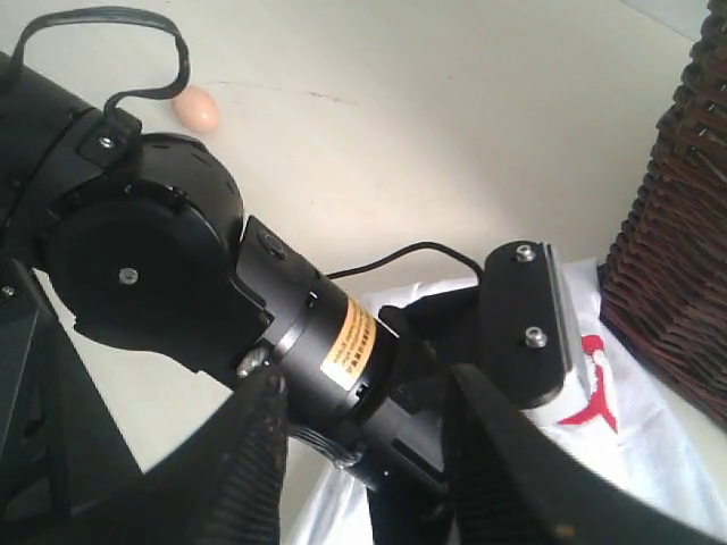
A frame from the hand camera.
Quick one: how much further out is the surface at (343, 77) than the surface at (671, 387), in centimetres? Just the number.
20.2
